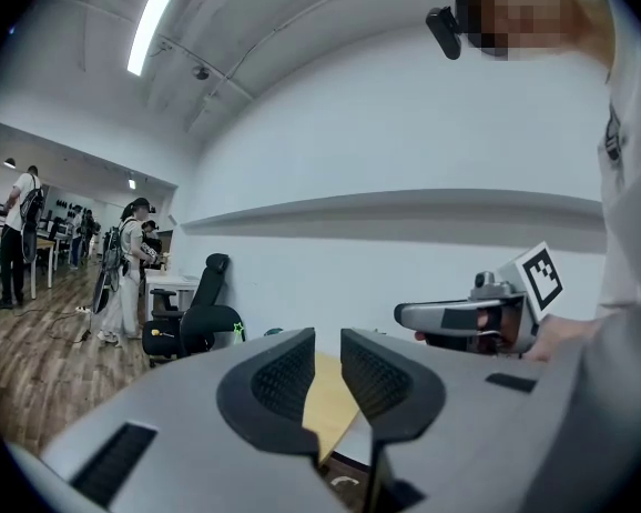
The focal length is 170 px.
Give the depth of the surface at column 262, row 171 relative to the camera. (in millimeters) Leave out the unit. 1080
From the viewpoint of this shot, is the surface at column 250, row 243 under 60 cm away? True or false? false
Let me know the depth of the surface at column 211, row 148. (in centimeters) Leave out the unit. 221.8
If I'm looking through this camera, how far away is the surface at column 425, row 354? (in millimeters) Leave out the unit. 64
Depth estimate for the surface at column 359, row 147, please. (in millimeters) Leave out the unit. 662
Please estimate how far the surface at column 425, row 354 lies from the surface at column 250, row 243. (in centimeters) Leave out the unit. 140.5
